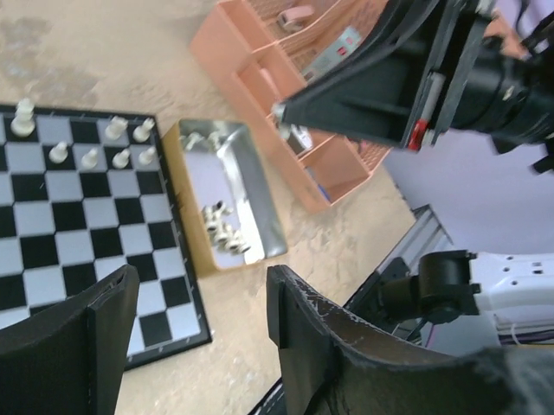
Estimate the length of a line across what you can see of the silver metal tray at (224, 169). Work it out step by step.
Actual size ~ 19.4 cm
Edge pixels: (209, 120), (253, 262)
Apparent size = sqrt((253 - 209)**2 + (262 - 120)**2) = 149 px
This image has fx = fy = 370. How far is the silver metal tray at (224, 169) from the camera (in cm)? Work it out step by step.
Depth = focal length * actual size / apparent size = 370 * 19.4 / 149 = 48.2 cm
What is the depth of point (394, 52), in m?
0.232
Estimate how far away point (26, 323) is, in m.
0.086
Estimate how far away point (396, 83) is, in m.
0.243
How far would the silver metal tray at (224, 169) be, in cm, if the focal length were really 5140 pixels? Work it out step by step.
Depth = focal length * actual size / apparent size = 5140 * 19.4 / 149 = 669.2 cm
